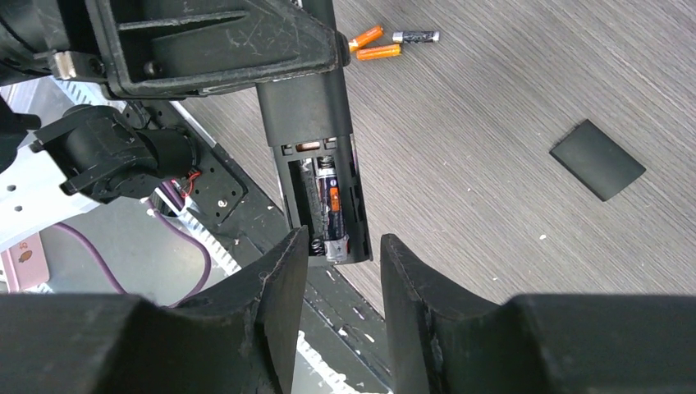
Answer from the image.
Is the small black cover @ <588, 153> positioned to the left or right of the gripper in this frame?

Easy: right.

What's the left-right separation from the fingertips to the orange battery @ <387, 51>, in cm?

3.8 cm to the right, approximately.

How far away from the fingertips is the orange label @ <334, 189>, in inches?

0.9 in.

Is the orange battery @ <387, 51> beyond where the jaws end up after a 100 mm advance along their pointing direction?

yes

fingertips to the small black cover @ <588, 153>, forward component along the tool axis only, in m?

Close to 0.138 m.

